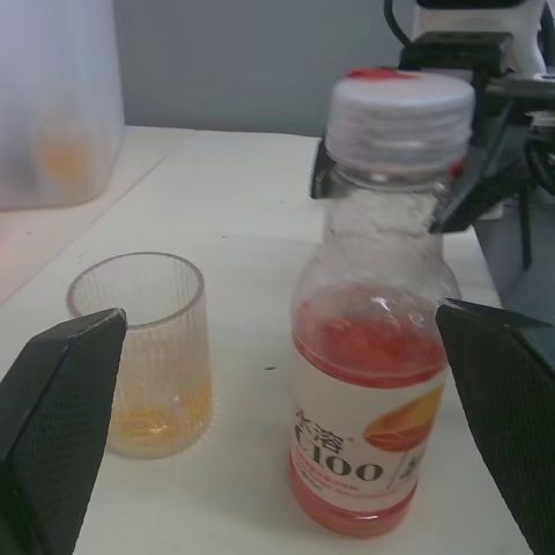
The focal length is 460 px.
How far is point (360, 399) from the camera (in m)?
0.166
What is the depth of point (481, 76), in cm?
16.8
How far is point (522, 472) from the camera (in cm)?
7.2
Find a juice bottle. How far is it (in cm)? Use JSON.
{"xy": [370, 370], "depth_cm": 16.0}
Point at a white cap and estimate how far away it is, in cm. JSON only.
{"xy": [396, 121], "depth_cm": 12.3}
